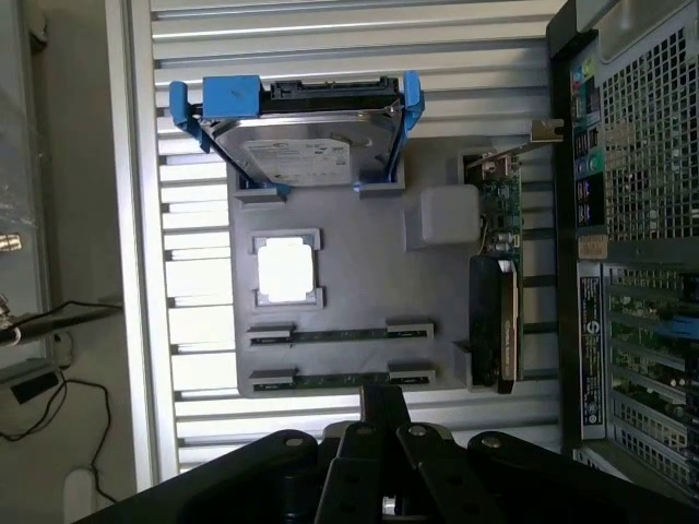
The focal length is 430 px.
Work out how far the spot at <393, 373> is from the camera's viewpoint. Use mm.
332 millimetres

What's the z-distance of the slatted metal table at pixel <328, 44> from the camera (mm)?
358 millimetres

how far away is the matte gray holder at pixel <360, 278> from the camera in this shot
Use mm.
351 millimetres

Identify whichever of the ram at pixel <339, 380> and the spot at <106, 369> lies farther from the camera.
the spot at <106, 369>

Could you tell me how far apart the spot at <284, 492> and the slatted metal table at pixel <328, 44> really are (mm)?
354 millimetres

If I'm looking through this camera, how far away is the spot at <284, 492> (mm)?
95 millimetres

